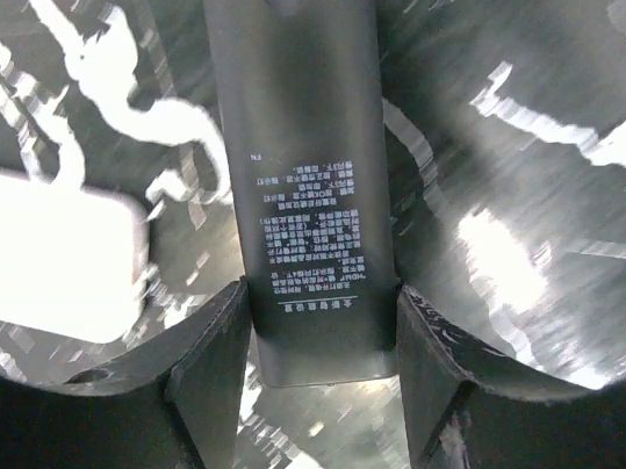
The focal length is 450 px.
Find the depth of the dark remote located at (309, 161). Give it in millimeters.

approximately 125 mm

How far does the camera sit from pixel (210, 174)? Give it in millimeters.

approximately 151 mm

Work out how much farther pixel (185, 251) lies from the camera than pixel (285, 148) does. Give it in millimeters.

approximately 36 mm

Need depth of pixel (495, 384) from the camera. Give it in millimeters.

approximately 69 mm

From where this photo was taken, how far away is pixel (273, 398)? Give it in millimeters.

approximately 171 mm

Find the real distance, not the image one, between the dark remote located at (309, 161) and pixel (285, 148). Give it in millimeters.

approximately 8 mm

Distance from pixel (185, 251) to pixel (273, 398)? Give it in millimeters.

approximately 65 mm

